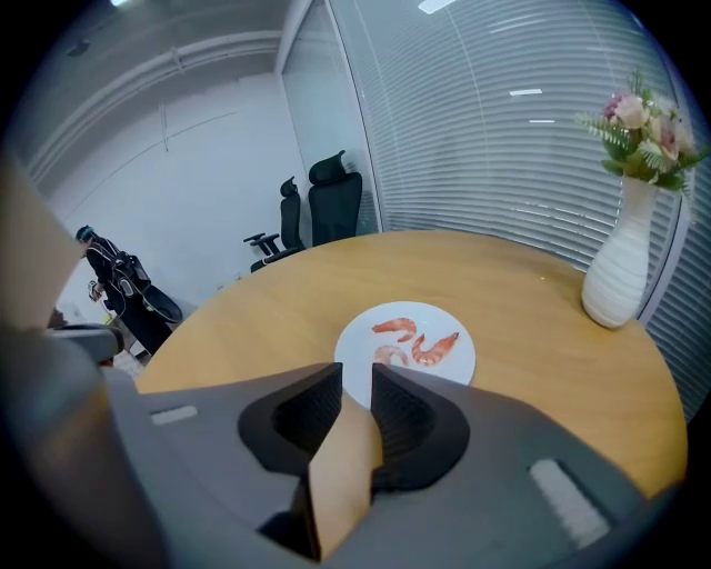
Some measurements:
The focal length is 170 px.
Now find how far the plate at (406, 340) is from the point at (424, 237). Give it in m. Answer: roughly 0.396 metres
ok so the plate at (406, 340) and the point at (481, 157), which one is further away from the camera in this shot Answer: the point at (481, 157)
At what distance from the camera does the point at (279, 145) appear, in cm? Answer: roughly 131.0 centimetres
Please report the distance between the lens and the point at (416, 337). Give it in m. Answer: roughly 0.180 metres
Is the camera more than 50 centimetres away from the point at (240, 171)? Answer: yes
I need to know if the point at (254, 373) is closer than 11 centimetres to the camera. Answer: no
